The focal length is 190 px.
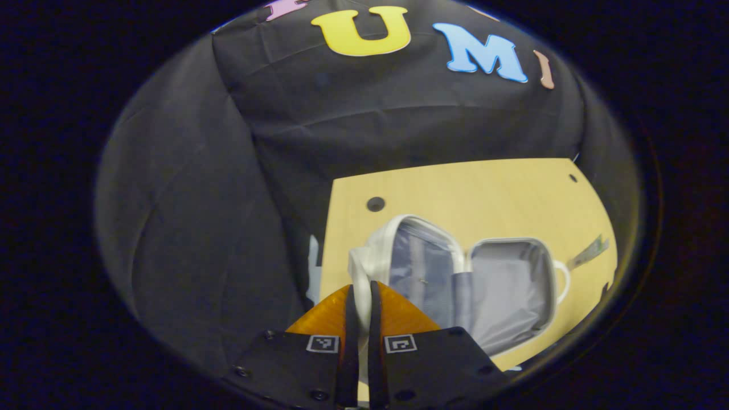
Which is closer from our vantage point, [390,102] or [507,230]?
[507,230]

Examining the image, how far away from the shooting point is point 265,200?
973mm

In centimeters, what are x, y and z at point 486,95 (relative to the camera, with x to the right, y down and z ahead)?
(53.8, -57.2, 51.0)

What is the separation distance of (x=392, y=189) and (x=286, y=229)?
0.86 m

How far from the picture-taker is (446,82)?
51.7 cm

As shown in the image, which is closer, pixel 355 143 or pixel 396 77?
pixel 396 77

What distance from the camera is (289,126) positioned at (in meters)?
0.75

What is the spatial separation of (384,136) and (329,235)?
53.9cm

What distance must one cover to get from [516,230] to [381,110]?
72.5cm

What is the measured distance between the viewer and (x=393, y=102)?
0.63 meters

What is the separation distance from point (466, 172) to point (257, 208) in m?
1.03

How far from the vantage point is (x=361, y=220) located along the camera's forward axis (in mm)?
578

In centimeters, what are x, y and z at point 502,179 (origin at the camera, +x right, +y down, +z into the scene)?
(53.7, -13.1, 55.4)

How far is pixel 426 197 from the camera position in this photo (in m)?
0.58

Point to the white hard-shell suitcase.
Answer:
(456, 273)

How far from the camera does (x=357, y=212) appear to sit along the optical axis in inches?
23.74

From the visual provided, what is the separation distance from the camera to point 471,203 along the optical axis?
0.53 metres
